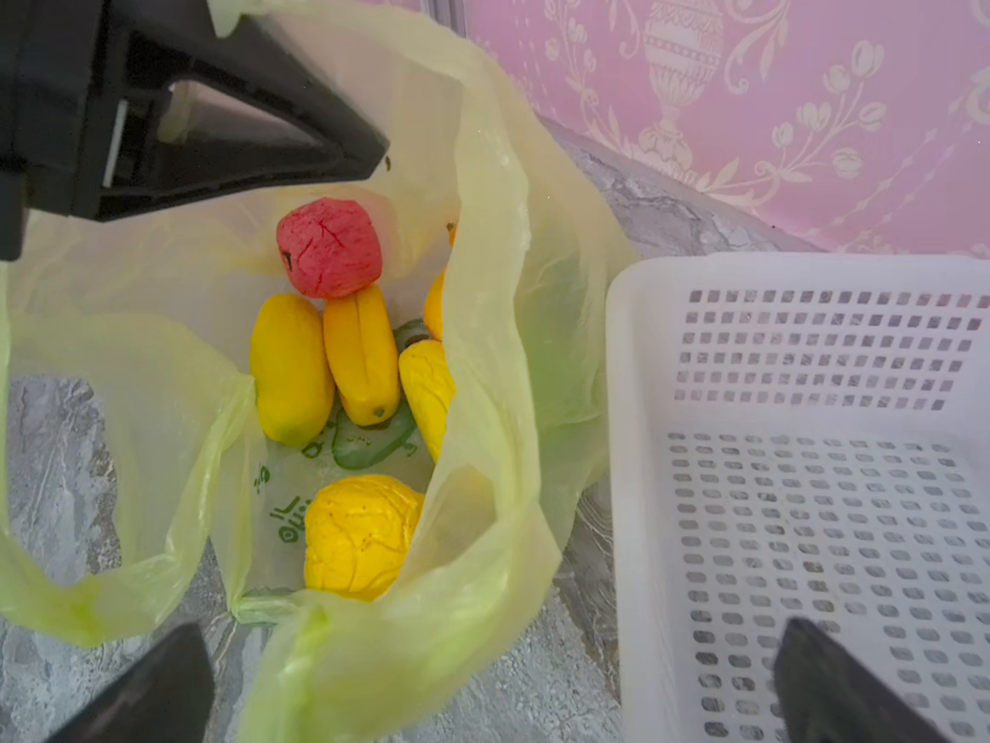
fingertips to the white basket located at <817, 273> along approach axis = 23.9 cm.
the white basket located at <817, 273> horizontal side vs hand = Right.
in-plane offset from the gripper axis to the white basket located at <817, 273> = 19.0 cm to the right and 3.4 cm down.
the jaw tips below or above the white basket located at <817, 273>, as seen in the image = Below.
